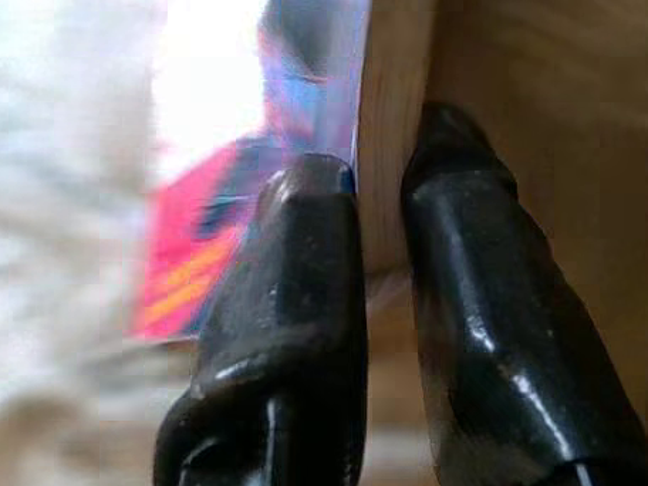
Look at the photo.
* **the spot at (350, 201) depth value (mm):** 71
* **the spot at (81, 83) vs the spot at (382, 230) farther:** spot at (81, 83)
* **distance the spot at (382, 230) to the spot at (350, 201) (mm):** 9
* **viewer distance to the spot at (536, 266) (mm):** 60
* **the spot at (375, 47) depth estimate (mm):** 72
* **the spot at (24, 483) depth (mm):** 209
* **range to the spot at (107, 391) (mm):** 204
* **direct distance the spot at (24, 483)–the spot at (375, 47) (mm):** 205
